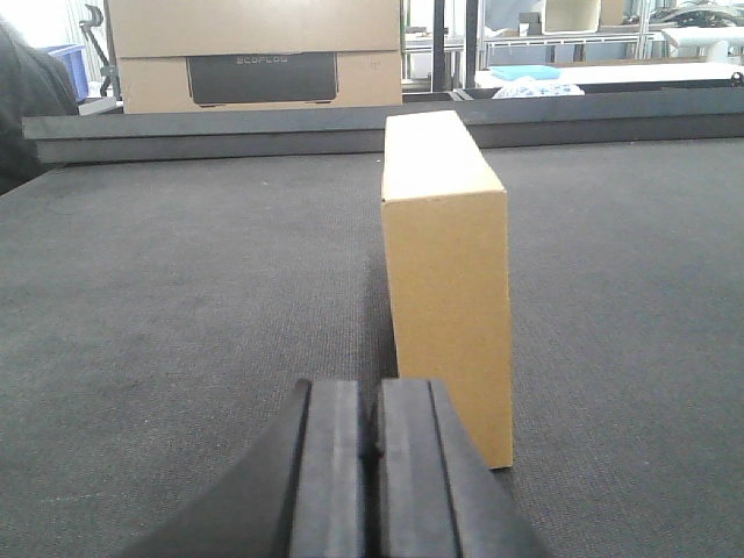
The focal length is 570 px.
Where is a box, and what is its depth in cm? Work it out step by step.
Location: (443, 194)
Edges: (390, 292), (508, 288)
Size in the image = √((508 - 390)² + (292 - 288)²) = 118 px
Actual size ≈ 5.2 cm
Distance = focal length × actual size / size in the image = 570 × 5.2 / 118 = 25.1 cm
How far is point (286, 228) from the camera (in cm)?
64.5
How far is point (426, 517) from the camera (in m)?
0.078
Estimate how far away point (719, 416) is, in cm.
32.2
